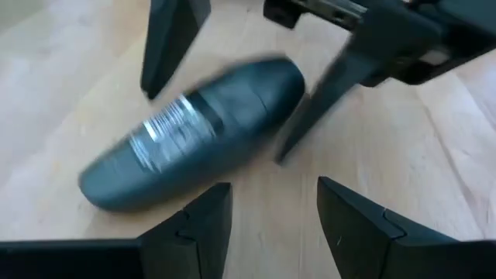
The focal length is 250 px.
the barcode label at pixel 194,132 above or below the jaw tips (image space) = above
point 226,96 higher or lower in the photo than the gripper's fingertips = higher
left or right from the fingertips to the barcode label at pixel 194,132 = left
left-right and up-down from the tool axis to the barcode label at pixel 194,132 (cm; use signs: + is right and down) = (-3, -2)
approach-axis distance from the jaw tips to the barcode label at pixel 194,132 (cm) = 1
